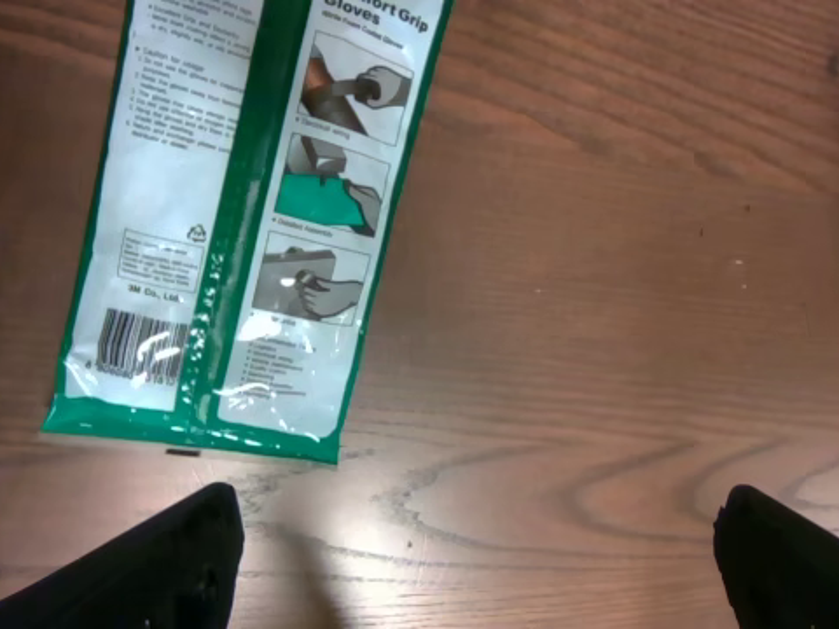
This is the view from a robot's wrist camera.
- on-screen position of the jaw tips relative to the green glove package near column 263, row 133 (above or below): below
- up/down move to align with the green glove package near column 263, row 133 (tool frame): up by 3 centimeters
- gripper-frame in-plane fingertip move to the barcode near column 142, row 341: left by 16 centimeters, down by 6 centimeters
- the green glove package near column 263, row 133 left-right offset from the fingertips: left by 10 centimeters
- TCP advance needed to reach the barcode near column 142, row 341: 16 centimeters
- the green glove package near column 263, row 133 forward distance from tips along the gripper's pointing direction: 20 centimeters
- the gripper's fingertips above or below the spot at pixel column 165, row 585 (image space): above
